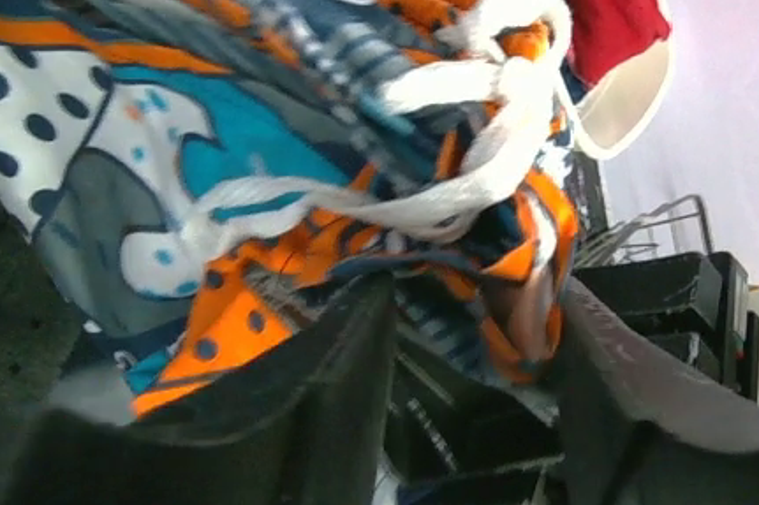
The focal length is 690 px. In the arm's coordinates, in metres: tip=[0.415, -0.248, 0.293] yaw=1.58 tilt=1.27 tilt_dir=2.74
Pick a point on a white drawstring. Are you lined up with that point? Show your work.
White drawstring: at (516, 113)
Where the gripper would land, going straight down: (44, 304)
Offset right in the image ≈ -0.013 m (measured in the arm's xy plane; from this camera angle, the point appears right of the landing spot)
Offset up in the image ≈ 0.031 m
Image right, in the arm's axes = (cos(yaw), sin(yaw)) = (cos(1.58), sin(1.58)) = (-0.009, 1.000)
Image up, in the arm's axes = (-sin(yaw), cos(yaw)) = (-1.000, -0.009)
Move = offset right × image right + offset up × image up = -0.013 × (-0.009, 1.000) + 0.031 × (-1.000, -0.009) = (-0.031, -0.013) m
Goal = tip + move = (0.415, -0.248) + (-0.031, -0.013) = (0.384, -0.261) m
Distance to move = √((-0.031)² + (-0.013)²) = 0.034 m
Lined up (within 0.02 m)? 0.034 ≥ 0.02, so no
